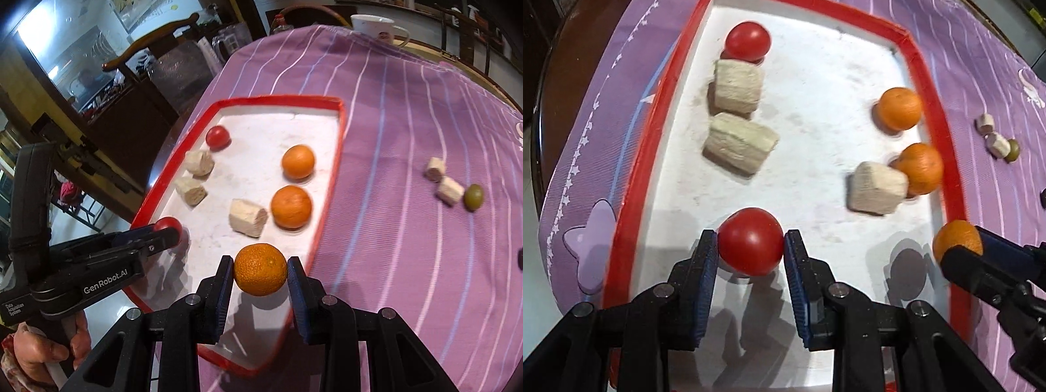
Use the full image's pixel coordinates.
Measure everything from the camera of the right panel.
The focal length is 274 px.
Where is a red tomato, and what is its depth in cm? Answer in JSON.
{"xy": [750, 239], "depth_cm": 11.1}
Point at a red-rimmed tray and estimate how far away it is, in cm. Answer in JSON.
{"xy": [924, 77], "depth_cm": 20.0}
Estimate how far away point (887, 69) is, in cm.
22.6
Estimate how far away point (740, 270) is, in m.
0.11
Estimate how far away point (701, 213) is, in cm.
14.6
